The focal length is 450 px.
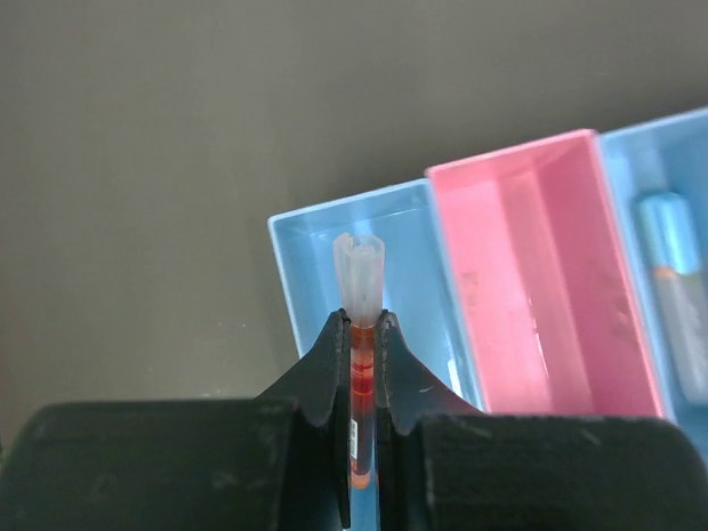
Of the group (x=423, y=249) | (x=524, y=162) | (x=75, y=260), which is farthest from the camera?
(x=75, y=260)

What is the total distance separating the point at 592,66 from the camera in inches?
10.30

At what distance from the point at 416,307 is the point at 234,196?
130mm

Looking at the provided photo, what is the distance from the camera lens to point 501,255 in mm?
260

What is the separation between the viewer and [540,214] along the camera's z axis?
257 mm

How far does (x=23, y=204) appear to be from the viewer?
28.6 centimetres

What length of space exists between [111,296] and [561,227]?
0.891 feet

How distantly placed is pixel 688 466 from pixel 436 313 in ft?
0.765

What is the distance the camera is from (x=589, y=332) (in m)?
0.238

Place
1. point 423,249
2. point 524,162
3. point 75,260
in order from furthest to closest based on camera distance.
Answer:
point 75,260, point 423,249, point 524,162

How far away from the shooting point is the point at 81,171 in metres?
0.283

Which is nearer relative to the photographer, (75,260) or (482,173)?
(482,173)

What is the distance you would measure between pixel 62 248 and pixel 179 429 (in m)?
0.305

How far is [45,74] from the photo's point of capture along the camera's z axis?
0.285m

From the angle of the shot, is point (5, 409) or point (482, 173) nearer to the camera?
point (482, 173)

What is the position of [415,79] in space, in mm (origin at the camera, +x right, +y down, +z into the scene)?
(37, -113, 269)

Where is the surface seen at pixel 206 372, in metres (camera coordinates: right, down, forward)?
(-0.091, 0.066, 0.276)

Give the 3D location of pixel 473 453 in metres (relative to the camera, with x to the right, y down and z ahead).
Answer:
(0.008, 0.013, 0.031)

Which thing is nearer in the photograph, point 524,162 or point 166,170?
point 524,162

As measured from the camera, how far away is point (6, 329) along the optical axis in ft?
0.937

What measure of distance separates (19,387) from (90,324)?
0.203ft

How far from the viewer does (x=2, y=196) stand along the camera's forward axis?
0.287 metres

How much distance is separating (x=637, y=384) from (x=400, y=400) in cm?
17.6
